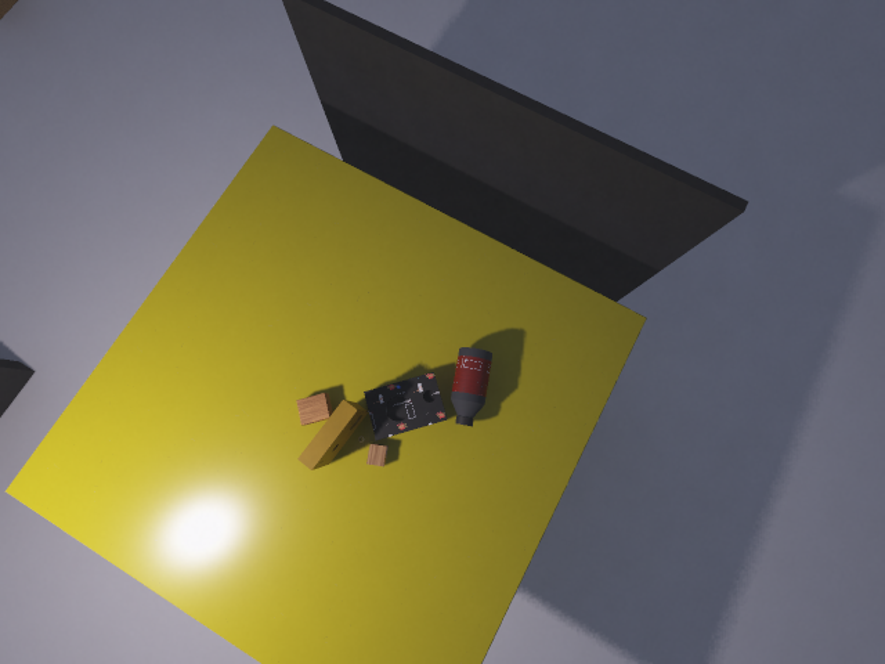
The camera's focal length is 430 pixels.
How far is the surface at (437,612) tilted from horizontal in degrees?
About 0°
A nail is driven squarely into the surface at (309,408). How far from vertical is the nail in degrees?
About 0°
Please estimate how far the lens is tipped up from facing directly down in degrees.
About 12°
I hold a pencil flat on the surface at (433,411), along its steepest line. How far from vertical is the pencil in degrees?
About 90°
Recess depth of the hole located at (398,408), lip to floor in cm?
About 1 cm
